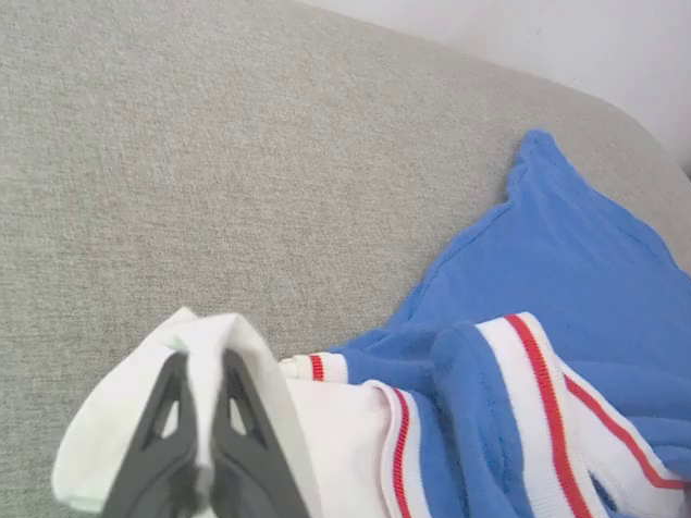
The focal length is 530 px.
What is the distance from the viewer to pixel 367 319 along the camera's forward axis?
0.724 feet

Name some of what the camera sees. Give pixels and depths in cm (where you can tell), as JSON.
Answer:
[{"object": "garment", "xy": [572, 347]}, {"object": "sleeve", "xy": [334, 457], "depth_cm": 15.2}]

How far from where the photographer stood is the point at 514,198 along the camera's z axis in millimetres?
344

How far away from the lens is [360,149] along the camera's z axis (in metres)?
0.294

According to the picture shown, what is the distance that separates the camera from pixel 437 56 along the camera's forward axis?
45.4 cm

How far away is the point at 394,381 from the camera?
19.5cm

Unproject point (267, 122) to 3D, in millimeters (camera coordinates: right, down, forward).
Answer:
(-38, -66, 264)

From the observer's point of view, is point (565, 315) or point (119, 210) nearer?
point (119, 210)

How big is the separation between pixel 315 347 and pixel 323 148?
4.58 inches

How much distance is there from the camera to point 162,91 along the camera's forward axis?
0.777 feet

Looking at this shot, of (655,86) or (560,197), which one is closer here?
(560,197)

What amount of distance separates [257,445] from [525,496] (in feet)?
0.432

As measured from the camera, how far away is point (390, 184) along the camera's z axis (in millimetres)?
287

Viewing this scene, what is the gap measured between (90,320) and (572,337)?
0.245 metres

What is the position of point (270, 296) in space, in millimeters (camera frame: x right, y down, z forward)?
(-28, 14, 200)

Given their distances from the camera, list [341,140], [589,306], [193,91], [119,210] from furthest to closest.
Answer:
[589,306] > [341,140] > [193,91] > [119,210]

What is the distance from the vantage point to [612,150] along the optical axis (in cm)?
52.3

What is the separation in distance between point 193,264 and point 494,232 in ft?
0.600
